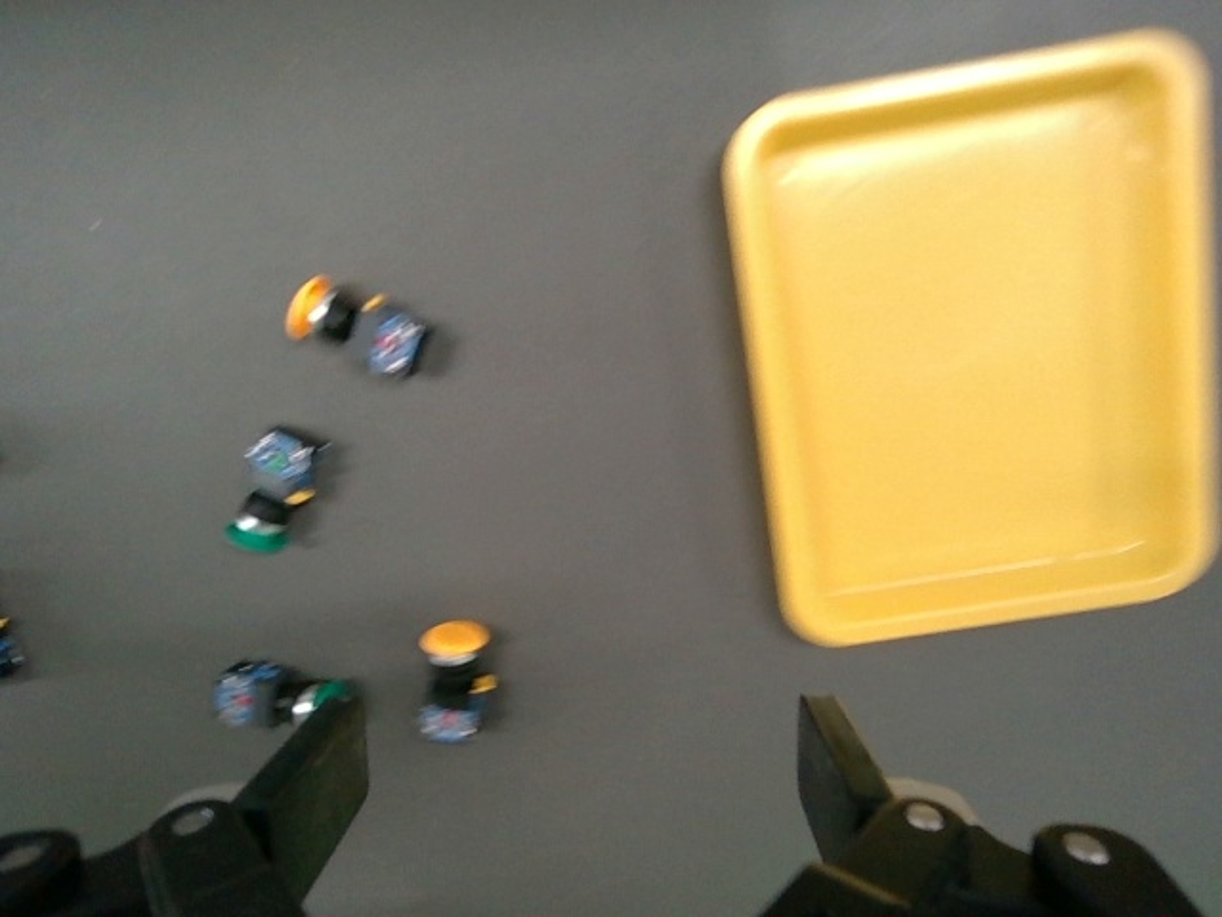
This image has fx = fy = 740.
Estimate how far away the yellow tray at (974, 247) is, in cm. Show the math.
Actual span ≈ 33.2 cm
Edge pixels: (956, 68), (1030, 617)
Apparent span = √((1030 - 956)² + (617 - 68)²) = 554 px
Depth = focal length · actual span / apparent span = 740 · 33.2 / 554 = 44.3 cm
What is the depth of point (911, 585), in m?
0.492
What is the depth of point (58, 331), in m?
0.489
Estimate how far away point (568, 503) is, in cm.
49.6
